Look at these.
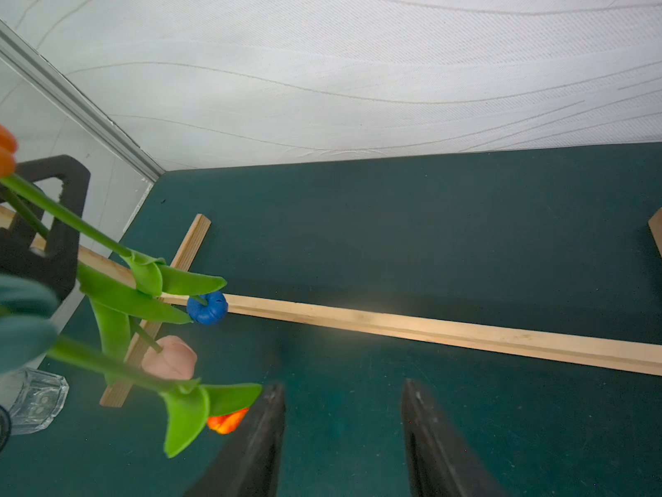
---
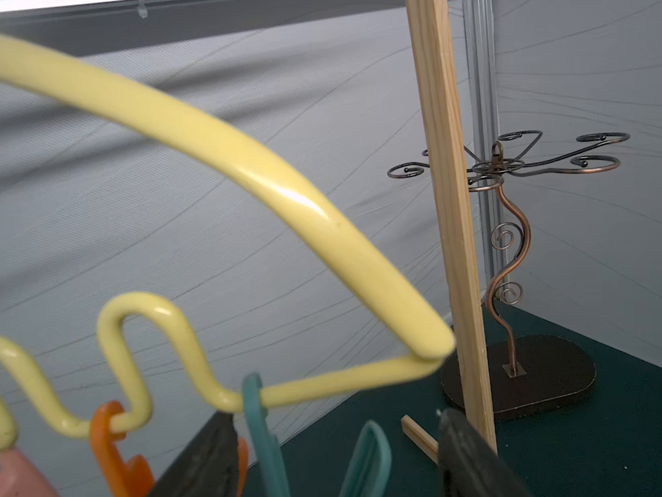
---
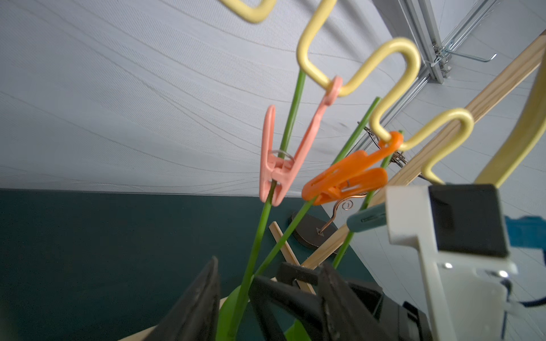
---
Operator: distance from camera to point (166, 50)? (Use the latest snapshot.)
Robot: 11.3 inches.
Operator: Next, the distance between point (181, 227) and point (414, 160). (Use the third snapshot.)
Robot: 17.3 inches.
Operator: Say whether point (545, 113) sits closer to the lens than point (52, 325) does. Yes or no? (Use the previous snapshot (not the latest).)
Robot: No.
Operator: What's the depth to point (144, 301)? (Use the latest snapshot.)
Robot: 11.0 inches.
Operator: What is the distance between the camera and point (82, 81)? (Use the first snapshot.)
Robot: 19.7 inches.
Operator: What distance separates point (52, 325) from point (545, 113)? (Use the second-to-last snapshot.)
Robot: 28.1 inches.
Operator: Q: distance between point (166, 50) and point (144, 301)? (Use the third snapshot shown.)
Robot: 13.8 inches.
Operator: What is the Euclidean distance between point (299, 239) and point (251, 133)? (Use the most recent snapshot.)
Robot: 12.3 inches.
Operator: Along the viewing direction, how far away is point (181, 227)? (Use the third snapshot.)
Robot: 15.5 inches.
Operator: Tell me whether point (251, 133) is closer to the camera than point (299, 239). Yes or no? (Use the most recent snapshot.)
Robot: Yes.
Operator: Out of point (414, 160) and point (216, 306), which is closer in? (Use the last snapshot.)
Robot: Point (216, 306).
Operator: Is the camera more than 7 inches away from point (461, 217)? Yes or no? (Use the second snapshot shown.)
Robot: Yes.
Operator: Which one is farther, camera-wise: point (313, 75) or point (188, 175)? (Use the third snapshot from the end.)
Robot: Point (188, 175).
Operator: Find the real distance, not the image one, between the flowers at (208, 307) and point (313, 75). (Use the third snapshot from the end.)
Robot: 12.8 inches.
